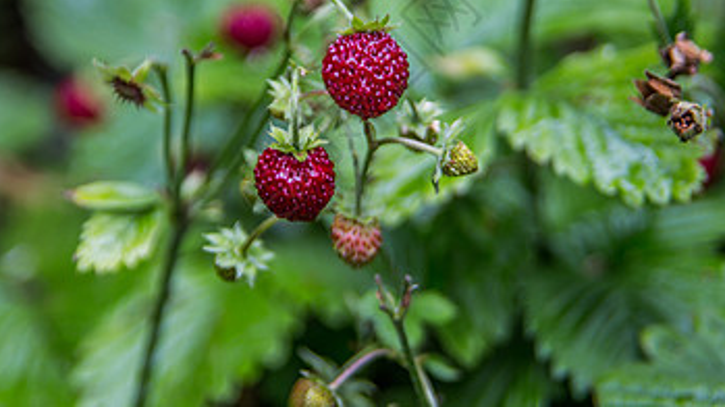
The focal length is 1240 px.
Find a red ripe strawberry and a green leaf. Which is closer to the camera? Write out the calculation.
Red ripe strawberry: at (366, 73), depth ≈ 16.4 cm
Green leaf: at (622, 279), depth ≈ 23.3 cm
Depths: 16.4 < 23.3
Answer: red ripe strawberry
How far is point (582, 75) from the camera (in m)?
0.220
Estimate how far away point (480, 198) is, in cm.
23.2
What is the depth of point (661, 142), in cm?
20.3
